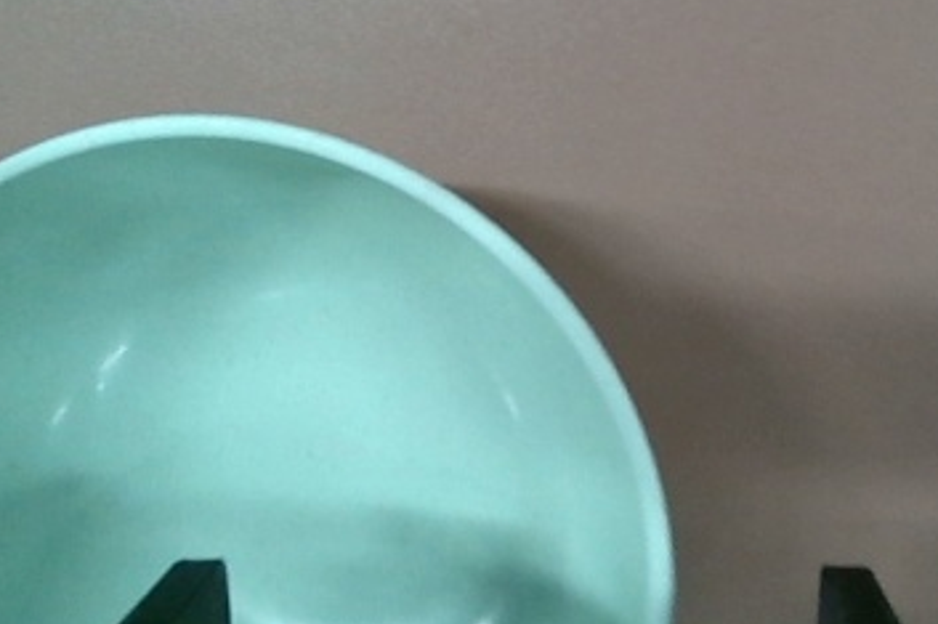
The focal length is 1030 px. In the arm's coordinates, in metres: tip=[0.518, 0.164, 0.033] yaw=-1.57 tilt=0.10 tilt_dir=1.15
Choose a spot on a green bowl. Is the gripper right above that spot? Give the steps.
Green bowl: at (174, 338)
Going straight down, the gripper lands at: (553, 536)
Error right in the picture ≈ -0.074 m
Error up in the picture ≈ 0.034 m
Picture right, in the arm's axes = (cos(yaw), sin(yaw)) = (cos(-1.57), sin(-1.57)) = (0.001, -1.000)
Picture up, in the arm's axes = (-sin(yaw), cos(yaw)) = (1.000, 0.001)
Move = error right × picture right + error up × picture up = -0.074 × (0.001, -1.000) + 0.034 × (1.000, 0.001) = (0.034, 0.074) m
Target = tip + move = (0.518, 0.164) + (0.034, 0.074) = (0.552, 0.238) m
Length of the move = √(0.034² + 0.074²) = 0.081 m
Lined up (within 0.02 m)? 0.081 ≥ 0.02, so no
